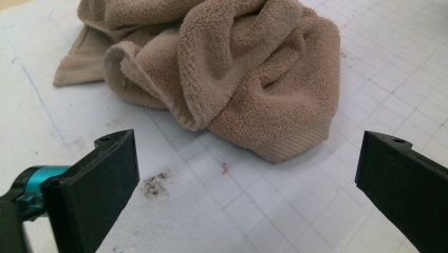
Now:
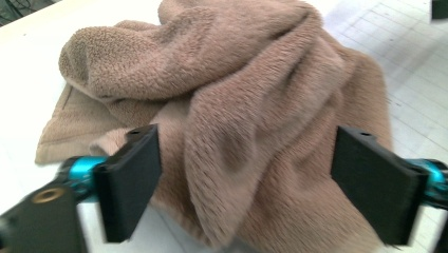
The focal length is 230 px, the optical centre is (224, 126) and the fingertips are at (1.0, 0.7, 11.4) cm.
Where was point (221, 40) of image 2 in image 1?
out of view
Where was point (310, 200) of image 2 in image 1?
[271, 99]
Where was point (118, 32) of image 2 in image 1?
out of view
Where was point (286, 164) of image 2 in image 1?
[255, 78]
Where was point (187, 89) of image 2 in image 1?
[183, 9]
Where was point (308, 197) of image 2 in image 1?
[269, 97]
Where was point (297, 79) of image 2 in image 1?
[264, 10]
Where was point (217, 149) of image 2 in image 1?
[201, 43]
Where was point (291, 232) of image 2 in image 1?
[255, 120]
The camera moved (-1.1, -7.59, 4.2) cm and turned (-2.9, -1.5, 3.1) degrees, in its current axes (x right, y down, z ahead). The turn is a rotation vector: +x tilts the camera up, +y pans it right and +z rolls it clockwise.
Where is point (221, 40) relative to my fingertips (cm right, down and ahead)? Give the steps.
Match in image 1: out of view, so can't triangulate
Depth ≈ 13.7 cm
Right of the camera = (x - centre x) · depth / focal length = (221 - 224) · 13.7 / 230 = -0.2 cm
Down from the camera = (y - centre y) · depth / focal length = (40 - 126) · 13.7 / 230 = -5.1 cm
Offset = (right, down, depth) - fingertips = (-0.2, -5.1, 13.7) - (1.0, 0.7, 11.4) = (-1.2, -5.8, 2.3) cm
Would closing now pinch that exact spot? no
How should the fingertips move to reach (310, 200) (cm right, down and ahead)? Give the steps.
Match in image 1: (271, 99)
Lens distortion: small
Corrected for the turn = (271, 99) rotated by (2.9, 1.5, -3.1) degrees = (276, 84)
Shift in y = 84 - 200 = -116 px
Pixels from centre = 84 - 126 = -42 px
Depth = (focal length · move down - pixels from centre · move ahead) / shift = (230 · (-7.59) - (-42) · 4.2) / (-116) = (-1745.7 - (-176.4)) / (-116) = -1569.3 / (-116) = 13.5 cm
Right of the camera = (x - centre x) · depth / focal length = (310 - 224) · 13.5 / 230 = 5.0 cm
Down from the camera = (y - centre y) · depth / focal length = (200 - 126) · 13.5 / 230 = 4.3 cm
Offset = (right, down, depth) - fingertips = (5.0, 4.3, 13.5) - (1.0, 0.7, 11.4) = (4.0, 3.6, 2.1) cm
Would closing now pinch that exact spot? no
